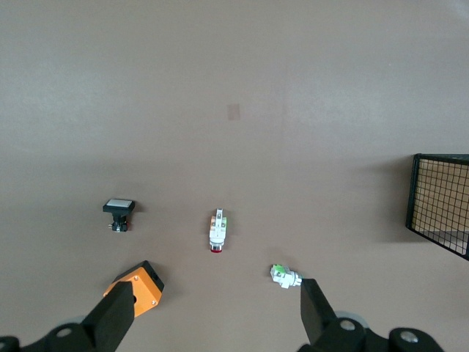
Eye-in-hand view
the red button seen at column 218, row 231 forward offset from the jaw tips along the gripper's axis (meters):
0.370
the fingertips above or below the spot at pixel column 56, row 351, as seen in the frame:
above
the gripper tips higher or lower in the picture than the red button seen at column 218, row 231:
lower
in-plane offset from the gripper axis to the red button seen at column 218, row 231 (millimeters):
left 26; down 69
